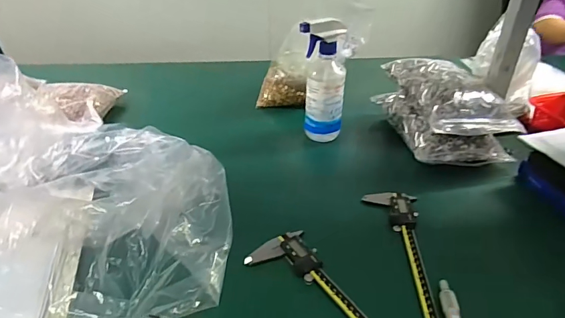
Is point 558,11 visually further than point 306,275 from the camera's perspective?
Yes

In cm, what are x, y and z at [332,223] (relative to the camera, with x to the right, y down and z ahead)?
(9.0, 11.6, 73.7)

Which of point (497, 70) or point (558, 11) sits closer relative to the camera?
point (497, 70)

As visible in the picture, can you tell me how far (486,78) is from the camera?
28.80 inches

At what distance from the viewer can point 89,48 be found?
236.6 cm

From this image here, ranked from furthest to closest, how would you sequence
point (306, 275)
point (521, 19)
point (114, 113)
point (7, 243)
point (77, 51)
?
1. point (77, 51)
2. point (114, 113)
3. point (521, 19)
4. point (306, 275)
5. point (7, 243)

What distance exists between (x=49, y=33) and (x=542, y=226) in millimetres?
2364

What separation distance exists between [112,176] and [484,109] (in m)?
0.601

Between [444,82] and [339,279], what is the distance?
38.2 centimetres

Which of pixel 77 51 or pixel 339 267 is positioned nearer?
pixel 339 267

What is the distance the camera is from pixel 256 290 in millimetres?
560

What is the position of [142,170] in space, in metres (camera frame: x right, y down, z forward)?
(-0.206, 0.016, 0.605)

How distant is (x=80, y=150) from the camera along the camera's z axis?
70.6 centimetres

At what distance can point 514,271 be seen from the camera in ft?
1.945

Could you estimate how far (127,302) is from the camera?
433 mm

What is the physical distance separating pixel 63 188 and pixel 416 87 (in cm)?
61.5

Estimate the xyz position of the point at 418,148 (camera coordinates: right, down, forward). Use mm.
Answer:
(236, -18, 715)

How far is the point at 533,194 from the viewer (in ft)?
2.169

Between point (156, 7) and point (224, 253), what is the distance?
2268 millimetres

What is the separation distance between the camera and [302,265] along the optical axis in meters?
0.517

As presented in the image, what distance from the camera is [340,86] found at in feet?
2.392

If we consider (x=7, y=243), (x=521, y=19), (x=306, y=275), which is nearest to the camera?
(x=7, y=243)

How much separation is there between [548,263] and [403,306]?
215 millimetres
